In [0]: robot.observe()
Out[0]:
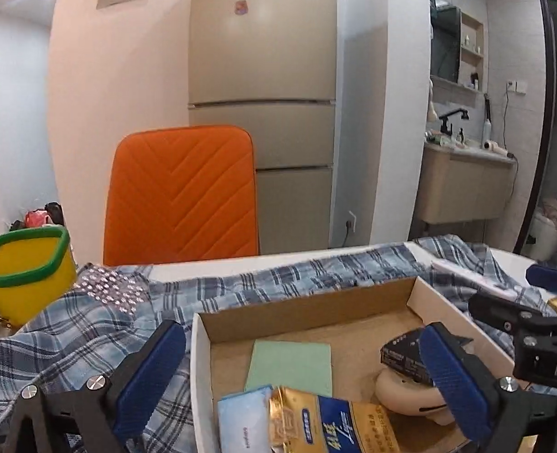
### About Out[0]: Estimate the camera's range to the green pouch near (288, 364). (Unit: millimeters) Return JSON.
{"estimate_mm": 219}

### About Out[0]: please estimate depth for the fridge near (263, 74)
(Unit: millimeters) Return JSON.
{"estimate_mm": 853}

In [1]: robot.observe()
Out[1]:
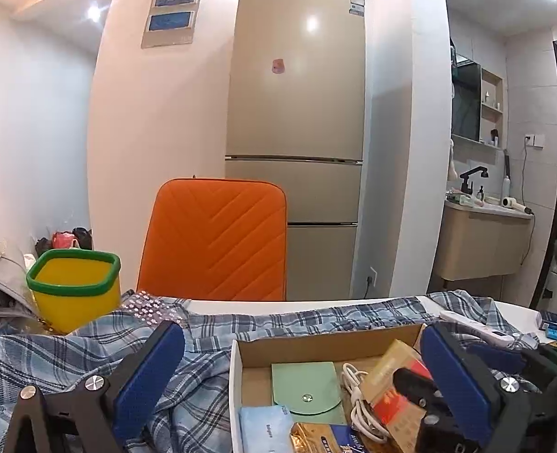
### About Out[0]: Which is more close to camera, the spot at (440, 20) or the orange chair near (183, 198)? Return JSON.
{"estimate": "orange chair near (183, 198)"}

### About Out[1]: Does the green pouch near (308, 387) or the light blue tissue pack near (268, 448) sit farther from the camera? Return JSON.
{"estimate": "green pouch"}

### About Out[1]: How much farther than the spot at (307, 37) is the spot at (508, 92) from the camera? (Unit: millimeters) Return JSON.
{"estimate_mm": 566}

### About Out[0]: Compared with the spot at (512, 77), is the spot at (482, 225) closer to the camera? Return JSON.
{"estimate": false}

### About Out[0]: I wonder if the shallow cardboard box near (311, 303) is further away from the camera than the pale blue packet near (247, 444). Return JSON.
{"estimate": true}

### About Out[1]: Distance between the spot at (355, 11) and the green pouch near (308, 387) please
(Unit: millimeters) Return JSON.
{"estimate_mm": 1266}

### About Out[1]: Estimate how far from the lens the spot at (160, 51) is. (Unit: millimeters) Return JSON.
{"estimate_mm": 1286}

